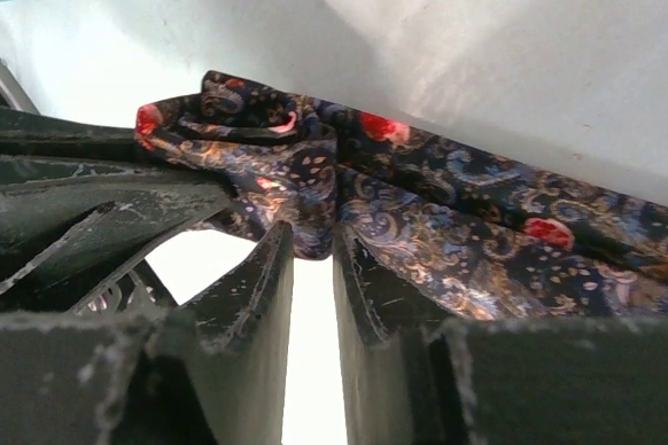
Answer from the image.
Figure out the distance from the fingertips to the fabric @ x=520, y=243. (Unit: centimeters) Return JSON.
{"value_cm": 5.9}

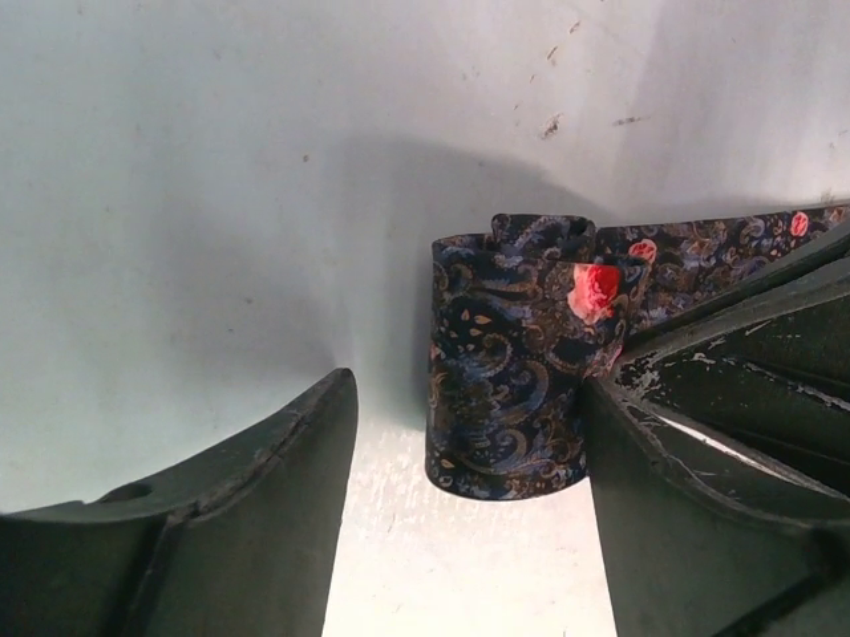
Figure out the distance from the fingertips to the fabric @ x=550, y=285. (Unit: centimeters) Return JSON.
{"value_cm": 3.6}

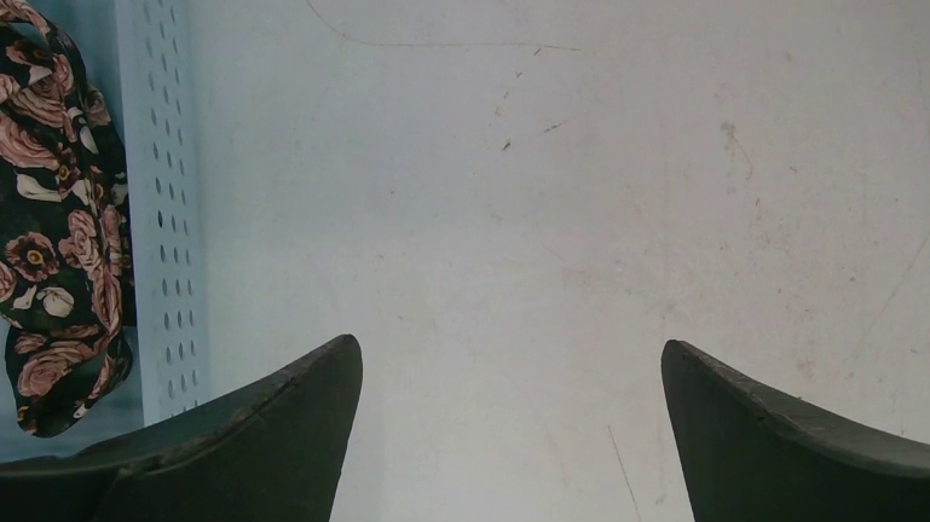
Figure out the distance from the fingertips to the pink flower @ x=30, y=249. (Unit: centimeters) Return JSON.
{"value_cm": 22.7}

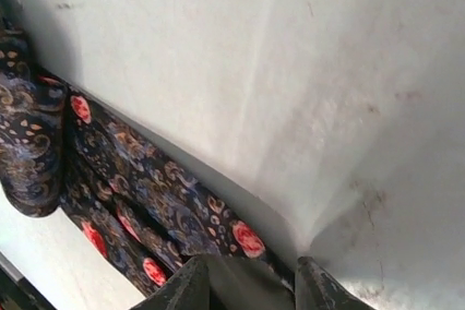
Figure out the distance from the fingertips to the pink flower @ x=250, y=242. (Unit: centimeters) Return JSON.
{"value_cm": 0.8}

